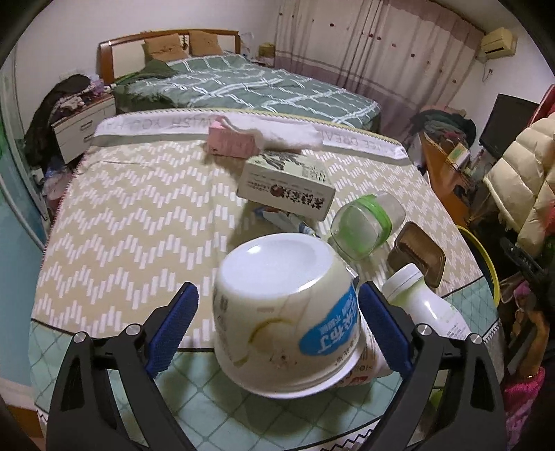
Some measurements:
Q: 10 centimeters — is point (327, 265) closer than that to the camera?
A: yes
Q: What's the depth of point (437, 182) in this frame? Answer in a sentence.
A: Point (437, 182) sits 0.867 meters from the camera.
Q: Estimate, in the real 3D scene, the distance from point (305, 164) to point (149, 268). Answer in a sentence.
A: Point (305, 164) and point (149, 268) are 0.168 meters apart.
